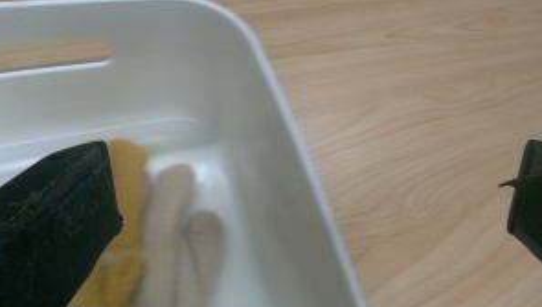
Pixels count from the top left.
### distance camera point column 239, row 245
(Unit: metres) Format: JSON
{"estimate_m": 0.231}

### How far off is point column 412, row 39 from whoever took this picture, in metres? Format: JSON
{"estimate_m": 0.345}

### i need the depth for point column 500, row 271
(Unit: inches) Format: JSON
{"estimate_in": 10.3}

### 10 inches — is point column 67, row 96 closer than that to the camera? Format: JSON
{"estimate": true}

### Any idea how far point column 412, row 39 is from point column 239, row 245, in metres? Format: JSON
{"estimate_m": 0.238}

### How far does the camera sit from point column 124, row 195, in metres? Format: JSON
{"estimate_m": 0.211}

